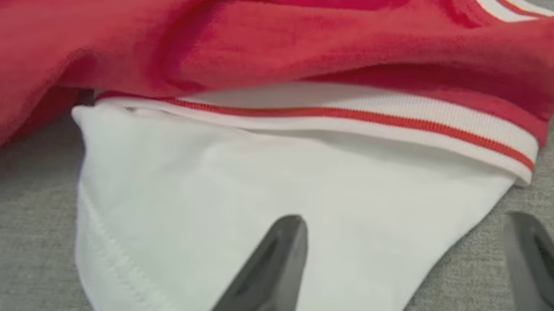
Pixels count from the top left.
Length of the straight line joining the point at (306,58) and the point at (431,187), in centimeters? 5.8 cm or so.
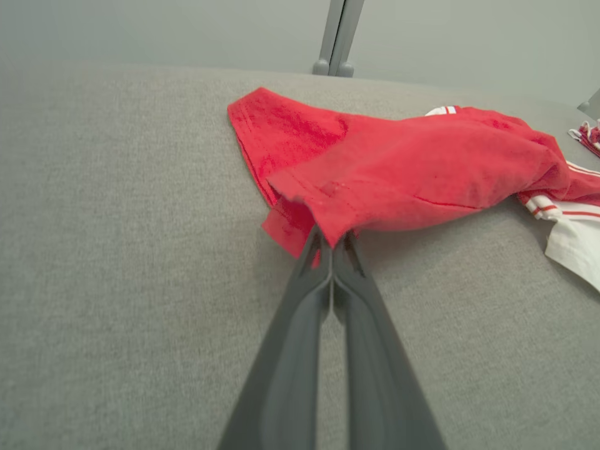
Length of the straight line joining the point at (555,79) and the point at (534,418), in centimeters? 116.0 cm or so.
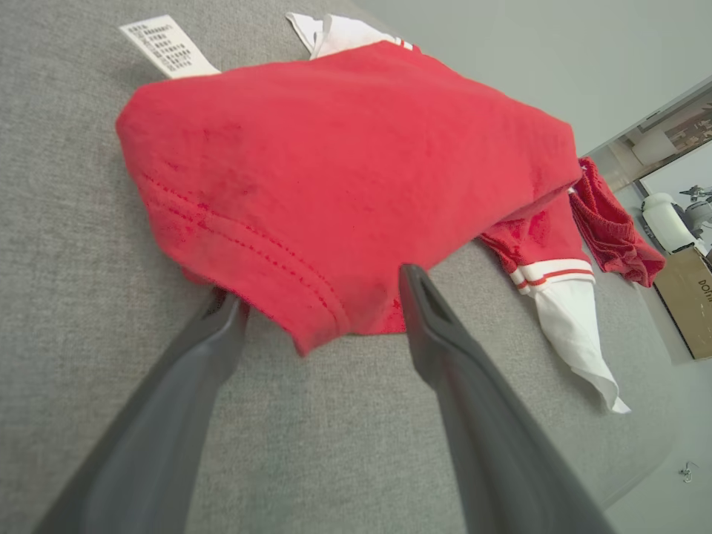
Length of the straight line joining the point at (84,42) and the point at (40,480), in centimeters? 15.3 cm or so.
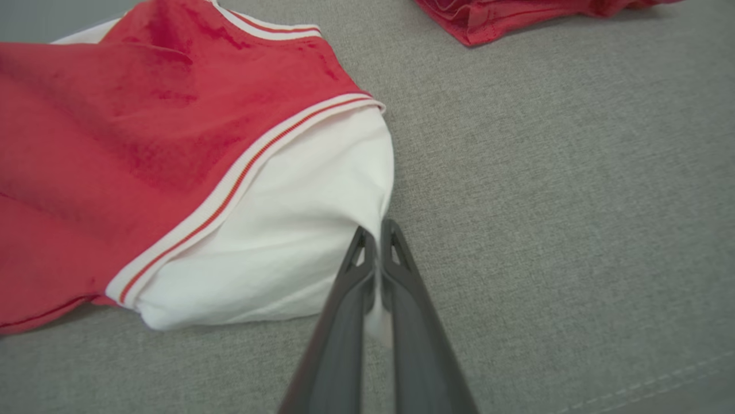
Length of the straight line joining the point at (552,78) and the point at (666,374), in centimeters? 15.3 cm or so.
